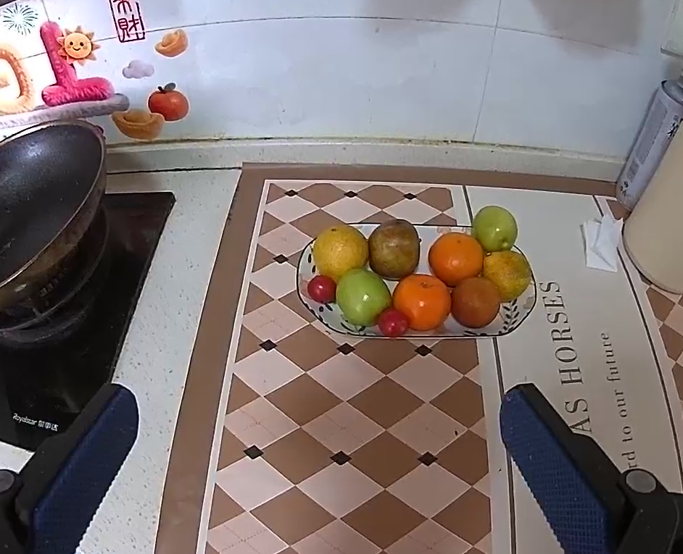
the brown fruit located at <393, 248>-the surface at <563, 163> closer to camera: The brown fruit located at <393, 248>.
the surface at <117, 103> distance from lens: 22.0 in.
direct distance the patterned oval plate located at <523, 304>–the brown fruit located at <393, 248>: 6.5 in.
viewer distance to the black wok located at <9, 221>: 19.2 in.
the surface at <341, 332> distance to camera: 17.5 in.
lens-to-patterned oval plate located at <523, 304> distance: 18.7 in.
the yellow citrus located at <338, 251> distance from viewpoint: 18.4 in.
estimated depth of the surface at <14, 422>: 15.2 in.
